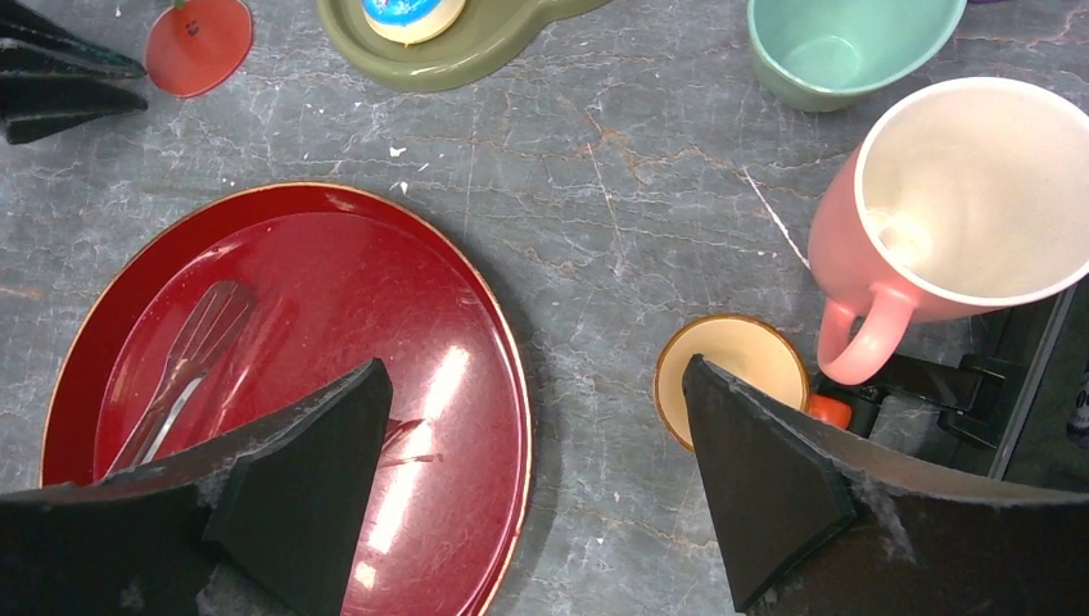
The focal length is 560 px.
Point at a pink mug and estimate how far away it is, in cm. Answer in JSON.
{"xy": [950, 221], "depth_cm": 25.5}
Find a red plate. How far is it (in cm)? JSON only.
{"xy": [369, 289], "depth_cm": 33.4}
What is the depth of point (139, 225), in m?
0.378
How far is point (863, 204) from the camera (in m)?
0.197
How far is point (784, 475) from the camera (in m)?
0.089
